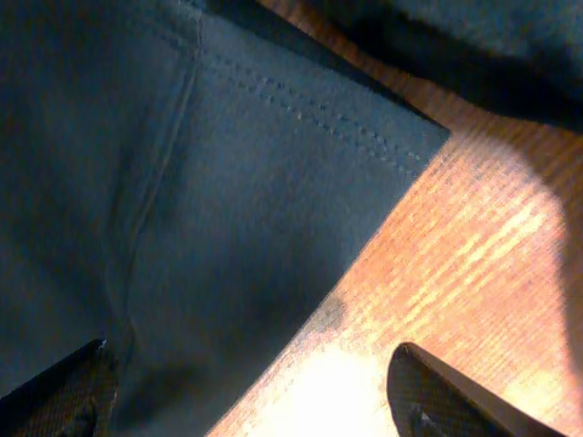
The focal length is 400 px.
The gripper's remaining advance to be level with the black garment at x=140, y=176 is 2.6 cm.
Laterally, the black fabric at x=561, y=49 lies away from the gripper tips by 3.8 cm right.
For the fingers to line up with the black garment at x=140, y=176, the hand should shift 2.9 cm left.
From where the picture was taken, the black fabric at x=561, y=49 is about 4.8 cm away.
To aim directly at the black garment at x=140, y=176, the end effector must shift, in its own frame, up.
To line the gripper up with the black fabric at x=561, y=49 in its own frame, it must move 7.0 cm up.
